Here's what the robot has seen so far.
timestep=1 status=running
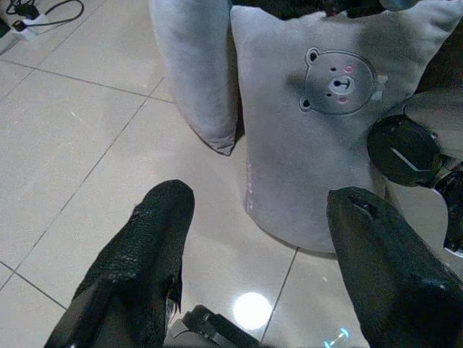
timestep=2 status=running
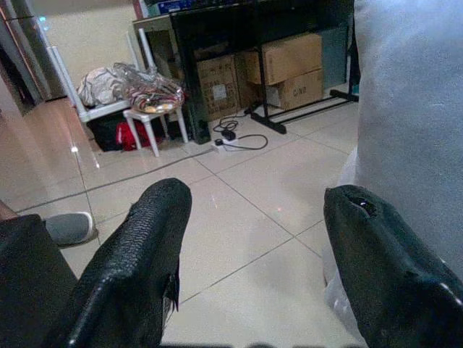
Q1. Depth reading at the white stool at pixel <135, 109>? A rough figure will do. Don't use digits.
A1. One hundred fifty-seven centimetres

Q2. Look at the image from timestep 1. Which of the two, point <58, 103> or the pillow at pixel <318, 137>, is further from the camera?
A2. Point <58, 103>

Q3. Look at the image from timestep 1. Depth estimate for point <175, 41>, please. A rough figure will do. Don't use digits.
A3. Fifty-three centimetres

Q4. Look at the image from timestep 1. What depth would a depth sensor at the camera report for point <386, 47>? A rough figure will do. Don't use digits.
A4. Thirty centimetres

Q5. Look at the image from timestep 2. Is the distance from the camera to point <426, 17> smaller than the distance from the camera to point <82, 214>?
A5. Yes

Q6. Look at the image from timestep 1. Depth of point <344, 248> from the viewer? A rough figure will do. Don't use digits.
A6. Nine centimetres

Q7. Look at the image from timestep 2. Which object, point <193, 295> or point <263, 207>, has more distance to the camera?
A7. Point <263, 207>

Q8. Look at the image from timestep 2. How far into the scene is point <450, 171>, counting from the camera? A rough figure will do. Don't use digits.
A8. Twenty-two centimetres

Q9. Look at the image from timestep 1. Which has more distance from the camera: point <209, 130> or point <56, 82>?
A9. Point <56, 82>

